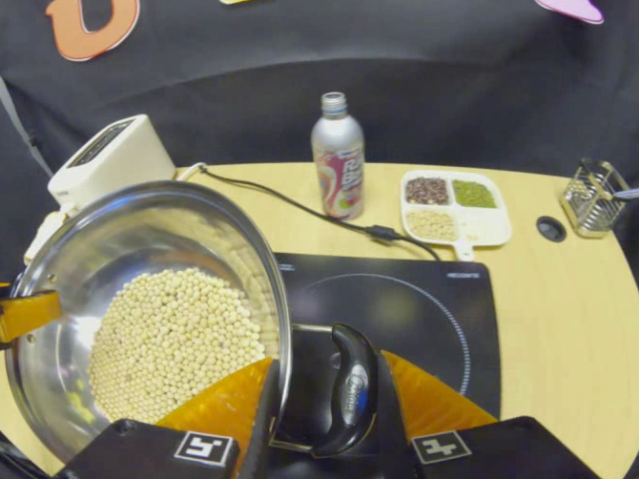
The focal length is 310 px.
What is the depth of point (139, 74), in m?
0.499
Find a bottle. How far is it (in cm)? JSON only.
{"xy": [337, 138], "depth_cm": 33.8}
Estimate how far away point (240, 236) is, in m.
0.182
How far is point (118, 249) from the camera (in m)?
0.227
